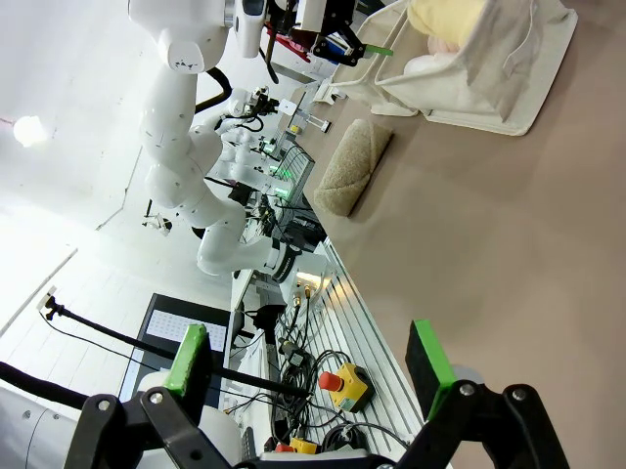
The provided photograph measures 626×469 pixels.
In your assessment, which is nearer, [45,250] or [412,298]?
[412,298]

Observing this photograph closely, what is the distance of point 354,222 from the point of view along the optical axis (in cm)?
72.6

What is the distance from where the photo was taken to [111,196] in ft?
14.554

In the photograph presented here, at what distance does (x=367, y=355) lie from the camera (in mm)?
753

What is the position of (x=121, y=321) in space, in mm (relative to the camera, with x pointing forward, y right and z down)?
(2935, -1785, 749)

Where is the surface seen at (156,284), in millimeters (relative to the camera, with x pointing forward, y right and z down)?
(3724, -1757, 487)

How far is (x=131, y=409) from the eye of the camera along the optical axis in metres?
0.093

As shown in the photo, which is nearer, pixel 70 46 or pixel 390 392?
pixel 390 392

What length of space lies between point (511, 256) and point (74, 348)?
3.056 meters

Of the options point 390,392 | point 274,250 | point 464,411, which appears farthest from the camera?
point 274,250

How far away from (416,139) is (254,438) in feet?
3.386

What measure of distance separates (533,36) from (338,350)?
0.781 meters

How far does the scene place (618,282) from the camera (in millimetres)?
208

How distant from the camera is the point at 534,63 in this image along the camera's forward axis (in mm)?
350

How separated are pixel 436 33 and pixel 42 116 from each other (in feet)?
17.617

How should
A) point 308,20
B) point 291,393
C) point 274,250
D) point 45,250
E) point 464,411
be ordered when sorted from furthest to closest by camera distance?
point 45,250
point 274,250
point 291,393
point 308,20
point 464,411

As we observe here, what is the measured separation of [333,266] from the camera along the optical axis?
1101 mm

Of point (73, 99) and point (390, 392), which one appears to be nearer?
point (390, 392)

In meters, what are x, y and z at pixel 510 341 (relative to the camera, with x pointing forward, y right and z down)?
(0.293, 0.186, 0.095)

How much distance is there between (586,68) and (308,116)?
2278mm

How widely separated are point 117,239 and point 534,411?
474.5cm

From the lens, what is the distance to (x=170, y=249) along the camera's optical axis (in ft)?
14.805

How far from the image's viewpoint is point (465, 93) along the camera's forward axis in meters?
0.357
